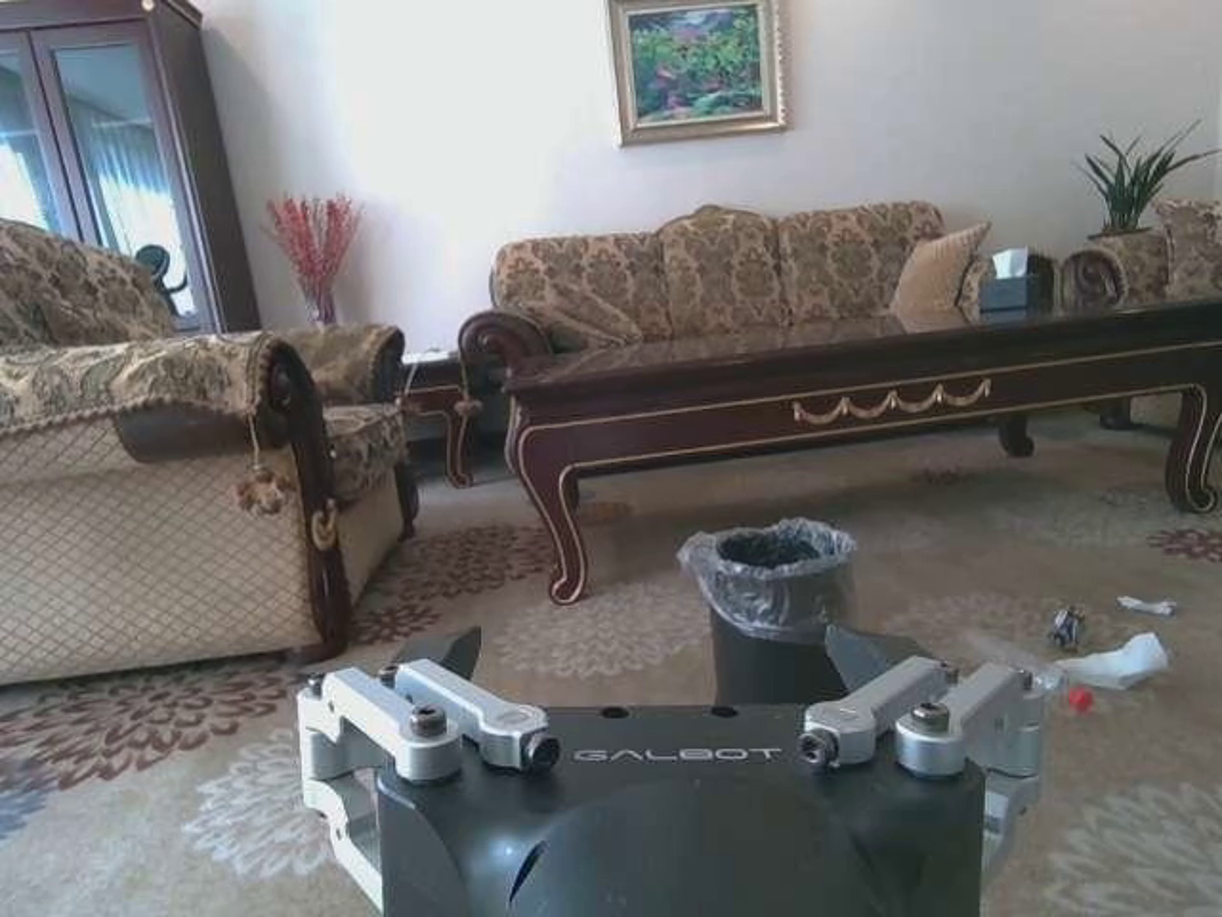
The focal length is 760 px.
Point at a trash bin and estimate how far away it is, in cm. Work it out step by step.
Location: (774, 583)
Endpoints: (710, 613), (852, 609)
Size in pixels = sqrt((852 - 710)^2 + (613 - 609)^2) = 142 px
Physical size ≈ 19.8 cm
Depth = focal length * physical size / size in pixels = 760 * 19.8 / 142 = 106.0 cm
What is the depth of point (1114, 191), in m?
3.514
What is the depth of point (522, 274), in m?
3.292
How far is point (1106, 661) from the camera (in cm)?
111.6
